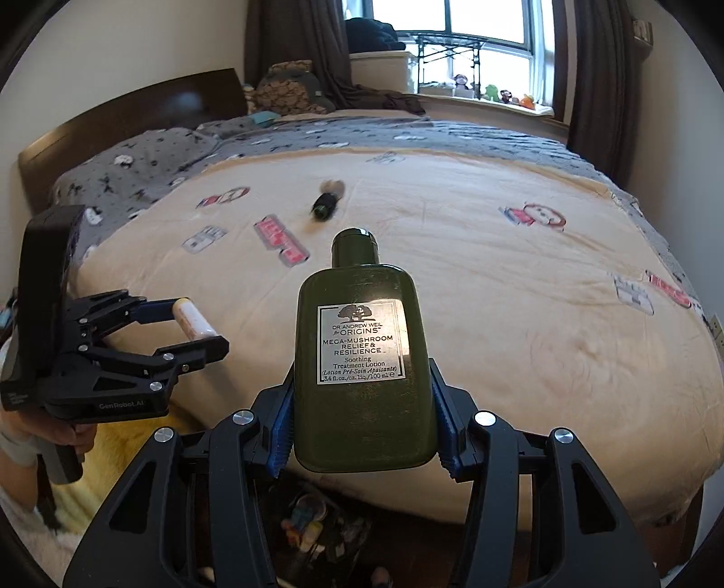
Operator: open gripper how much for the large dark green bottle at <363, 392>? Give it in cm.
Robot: 4.5 cm
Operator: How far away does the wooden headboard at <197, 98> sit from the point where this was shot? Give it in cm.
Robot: 111.5 cm
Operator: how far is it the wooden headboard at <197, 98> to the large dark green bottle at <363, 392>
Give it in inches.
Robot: 73.1 in
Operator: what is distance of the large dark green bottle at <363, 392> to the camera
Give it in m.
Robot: 0.085 m
